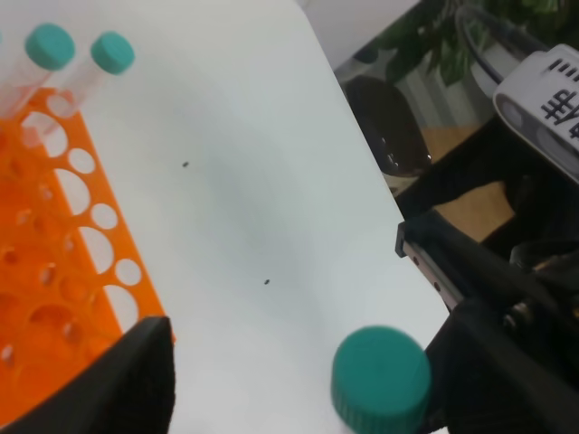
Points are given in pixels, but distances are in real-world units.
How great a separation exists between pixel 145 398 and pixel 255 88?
48.8cm

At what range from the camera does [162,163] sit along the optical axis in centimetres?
43.7

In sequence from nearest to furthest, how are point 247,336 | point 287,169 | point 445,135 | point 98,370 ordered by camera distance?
1. point 98,370
2. point 247,336
3. point 287,169
4. point 445,135

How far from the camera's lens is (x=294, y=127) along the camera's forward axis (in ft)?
1.944

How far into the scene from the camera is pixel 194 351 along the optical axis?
390 millimetres

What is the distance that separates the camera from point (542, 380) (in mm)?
96

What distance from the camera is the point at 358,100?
1.331 m

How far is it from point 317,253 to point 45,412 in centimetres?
45.5

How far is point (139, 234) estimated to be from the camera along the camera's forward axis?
1.293 ft

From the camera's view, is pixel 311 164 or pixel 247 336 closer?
pixel 247 336

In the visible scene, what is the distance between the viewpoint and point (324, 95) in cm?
66.4

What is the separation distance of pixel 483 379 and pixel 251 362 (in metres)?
0.327

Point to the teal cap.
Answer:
[380,379]

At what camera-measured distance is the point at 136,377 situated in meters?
0.110

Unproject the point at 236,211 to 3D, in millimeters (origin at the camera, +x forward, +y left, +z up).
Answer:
(479, 51, 8)

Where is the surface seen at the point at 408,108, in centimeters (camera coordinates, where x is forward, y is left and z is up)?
(149.2, -30.9, 30.4)

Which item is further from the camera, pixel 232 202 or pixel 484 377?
pixel 232 202

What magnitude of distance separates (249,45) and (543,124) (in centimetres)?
47.3
